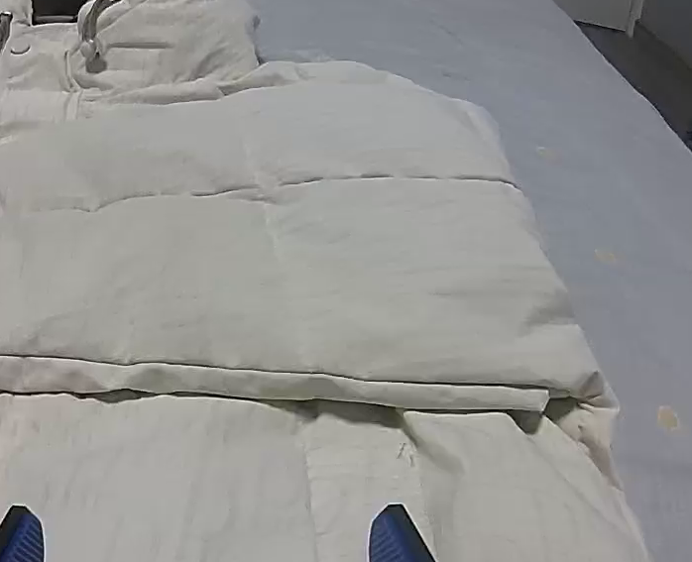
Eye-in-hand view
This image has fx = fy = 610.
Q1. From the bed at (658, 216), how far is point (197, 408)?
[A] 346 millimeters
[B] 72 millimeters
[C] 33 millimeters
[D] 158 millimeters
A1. A

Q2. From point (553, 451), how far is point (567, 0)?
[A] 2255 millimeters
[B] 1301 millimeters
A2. A

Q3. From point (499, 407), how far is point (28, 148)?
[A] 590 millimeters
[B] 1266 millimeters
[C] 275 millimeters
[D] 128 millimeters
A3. C

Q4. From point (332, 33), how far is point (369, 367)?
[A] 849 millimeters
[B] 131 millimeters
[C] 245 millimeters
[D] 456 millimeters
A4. D

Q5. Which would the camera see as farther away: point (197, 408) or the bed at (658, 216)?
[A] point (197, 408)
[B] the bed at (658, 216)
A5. B

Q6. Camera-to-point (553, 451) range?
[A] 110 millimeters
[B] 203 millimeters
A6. B

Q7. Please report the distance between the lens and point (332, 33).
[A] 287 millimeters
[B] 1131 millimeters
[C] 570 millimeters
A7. C

